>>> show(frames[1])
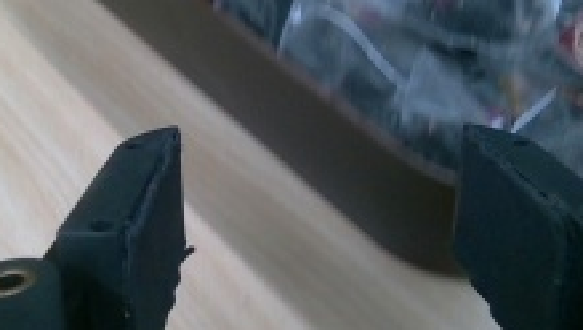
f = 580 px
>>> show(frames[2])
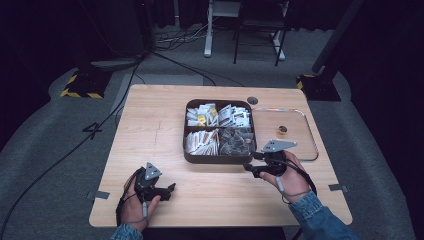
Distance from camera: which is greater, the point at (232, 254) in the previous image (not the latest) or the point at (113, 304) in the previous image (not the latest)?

The point at (232, 254) in the previous image (not the latest).

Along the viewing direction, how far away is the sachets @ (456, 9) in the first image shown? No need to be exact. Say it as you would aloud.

One hundred sixty-five millimetres.

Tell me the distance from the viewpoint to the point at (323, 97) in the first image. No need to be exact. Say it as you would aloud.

One hundred forty-one millimetres.

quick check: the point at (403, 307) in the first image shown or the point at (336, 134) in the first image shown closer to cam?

The point at (336, 134) in the first image shown.

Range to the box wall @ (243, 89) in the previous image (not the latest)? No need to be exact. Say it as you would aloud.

One hundred eighty millimetres.

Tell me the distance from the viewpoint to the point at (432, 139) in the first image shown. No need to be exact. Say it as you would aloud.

One hundred fifty-one millimetres.

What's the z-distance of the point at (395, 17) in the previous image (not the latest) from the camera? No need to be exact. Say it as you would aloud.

One hundred sixty-seven millimetres.

